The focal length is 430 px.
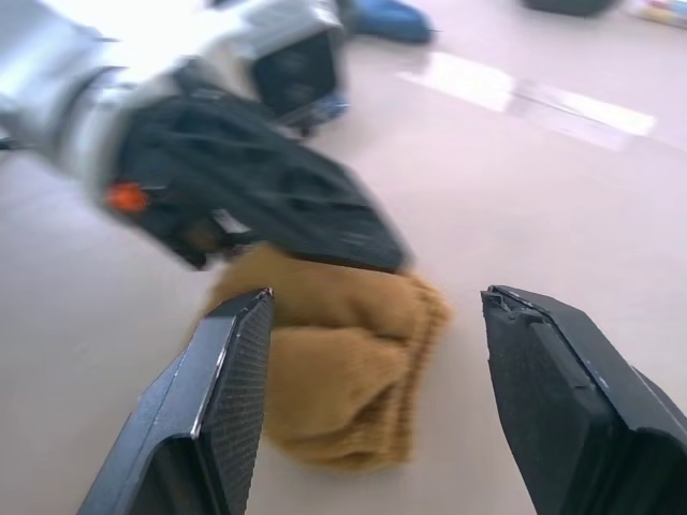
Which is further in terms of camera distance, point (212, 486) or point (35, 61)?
point (35, 61)

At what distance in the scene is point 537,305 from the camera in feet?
0.27

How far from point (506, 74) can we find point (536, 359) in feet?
1.03

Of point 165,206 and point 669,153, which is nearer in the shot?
point 165,206

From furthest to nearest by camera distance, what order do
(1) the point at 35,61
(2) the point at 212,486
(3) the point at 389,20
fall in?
(3) the point at 389,20
(1) the point at 35,61
(2) the point at 212,486

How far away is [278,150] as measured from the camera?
125 millimetres

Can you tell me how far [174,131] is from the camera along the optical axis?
0.438ft

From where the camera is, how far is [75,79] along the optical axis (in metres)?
0.15

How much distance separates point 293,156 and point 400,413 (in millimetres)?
92

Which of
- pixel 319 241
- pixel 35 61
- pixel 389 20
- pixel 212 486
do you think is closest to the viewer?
pixel 212 486

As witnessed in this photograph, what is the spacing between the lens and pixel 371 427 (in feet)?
0.45

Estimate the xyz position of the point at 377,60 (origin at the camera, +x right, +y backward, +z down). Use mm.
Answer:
(32, -343, -160)

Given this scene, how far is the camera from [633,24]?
1.244 ft

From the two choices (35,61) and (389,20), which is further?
(389,20)

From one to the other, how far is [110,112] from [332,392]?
117 millimetres

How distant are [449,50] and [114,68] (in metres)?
0.28

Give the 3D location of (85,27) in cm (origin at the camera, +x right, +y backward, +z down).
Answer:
(-9.9, -16.4, -9.0)

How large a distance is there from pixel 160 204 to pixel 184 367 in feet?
0.30

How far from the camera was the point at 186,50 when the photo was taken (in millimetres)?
154

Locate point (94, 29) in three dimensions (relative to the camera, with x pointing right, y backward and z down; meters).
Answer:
(-0.095, -0.164, -0.089)

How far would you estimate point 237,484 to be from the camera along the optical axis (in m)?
0.07

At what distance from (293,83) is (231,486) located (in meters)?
0.16

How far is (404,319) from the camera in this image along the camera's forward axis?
0.502 feet
